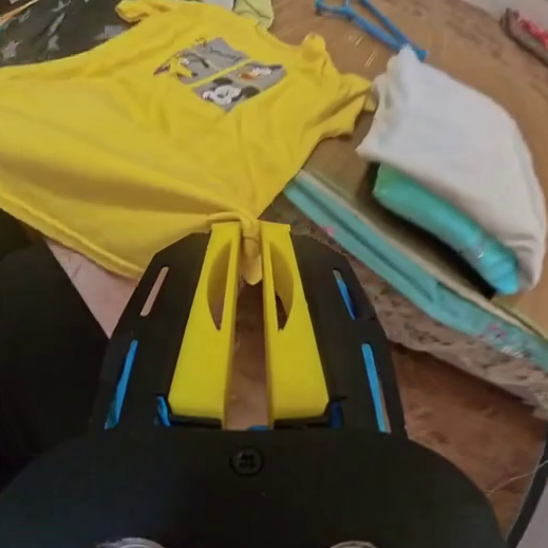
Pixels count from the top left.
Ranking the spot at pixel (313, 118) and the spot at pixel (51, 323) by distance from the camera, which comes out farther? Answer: spot at pixel (313, 118)
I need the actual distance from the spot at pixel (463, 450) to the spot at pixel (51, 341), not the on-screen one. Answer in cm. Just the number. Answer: 127.0
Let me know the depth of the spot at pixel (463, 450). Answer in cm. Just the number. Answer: 88.3
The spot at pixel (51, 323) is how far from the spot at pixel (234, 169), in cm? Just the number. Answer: 26.8
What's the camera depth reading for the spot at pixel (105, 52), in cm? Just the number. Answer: 35.5
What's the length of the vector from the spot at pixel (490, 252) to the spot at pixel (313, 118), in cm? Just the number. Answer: 33.9
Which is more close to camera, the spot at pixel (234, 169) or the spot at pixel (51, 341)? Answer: spot at pixel (51, 341)
